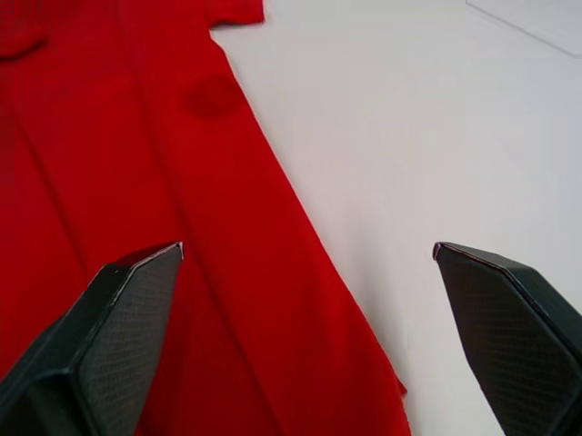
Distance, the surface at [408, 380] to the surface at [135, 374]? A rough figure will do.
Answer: ~9 cm
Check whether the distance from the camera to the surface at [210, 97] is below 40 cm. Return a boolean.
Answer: true
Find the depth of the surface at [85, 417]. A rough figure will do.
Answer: ~6 cm
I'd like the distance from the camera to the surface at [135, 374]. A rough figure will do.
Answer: ~7 cm
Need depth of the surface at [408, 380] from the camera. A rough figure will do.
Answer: ~13 cm
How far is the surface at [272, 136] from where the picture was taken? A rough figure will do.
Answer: ~20 cm
